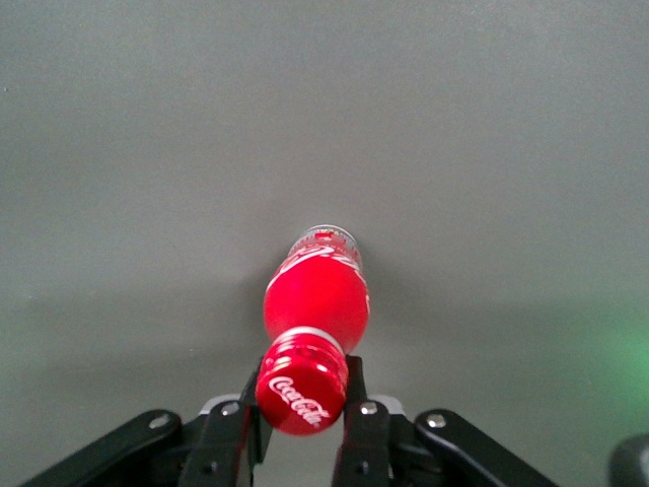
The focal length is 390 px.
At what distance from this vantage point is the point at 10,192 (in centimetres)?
28.0

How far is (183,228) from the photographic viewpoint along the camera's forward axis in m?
0.288

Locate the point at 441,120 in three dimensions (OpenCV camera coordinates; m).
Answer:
(0.080, -0.088, 0.278)

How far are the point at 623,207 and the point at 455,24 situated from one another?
0.186 metres

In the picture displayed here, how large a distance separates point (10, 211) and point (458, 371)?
0.364m

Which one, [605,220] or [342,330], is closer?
[342,330]

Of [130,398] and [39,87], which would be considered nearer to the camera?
[39,87]

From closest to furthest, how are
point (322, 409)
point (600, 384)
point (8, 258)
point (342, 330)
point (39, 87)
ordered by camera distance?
point (322, 409) → point (342, 330) → point (39, 87) → point (8, 258) → point (600, 384)

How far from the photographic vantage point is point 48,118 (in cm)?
27.0

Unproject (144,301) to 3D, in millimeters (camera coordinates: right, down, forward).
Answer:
(-142, 44, 298)

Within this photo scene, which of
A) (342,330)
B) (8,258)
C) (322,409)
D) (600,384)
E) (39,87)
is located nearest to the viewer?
(322,409)

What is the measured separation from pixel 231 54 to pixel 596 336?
1.158ft

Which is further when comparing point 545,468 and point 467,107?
point 545,468

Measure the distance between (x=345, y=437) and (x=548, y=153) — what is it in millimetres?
272

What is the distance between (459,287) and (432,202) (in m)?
0.071

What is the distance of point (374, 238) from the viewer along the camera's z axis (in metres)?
0.293

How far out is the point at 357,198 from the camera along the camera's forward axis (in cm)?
28.7

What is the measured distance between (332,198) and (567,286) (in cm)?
19.8

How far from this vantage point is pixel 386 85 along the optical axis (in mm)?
271

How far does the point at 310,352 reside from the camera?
0.117m

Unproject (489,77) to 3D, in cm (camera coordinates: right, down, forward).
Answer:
(11.3, -11.7, 27.3)

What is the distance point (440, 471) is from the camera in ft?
0.312

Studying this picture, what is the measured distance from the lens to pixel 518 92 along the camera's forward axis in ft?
0.905
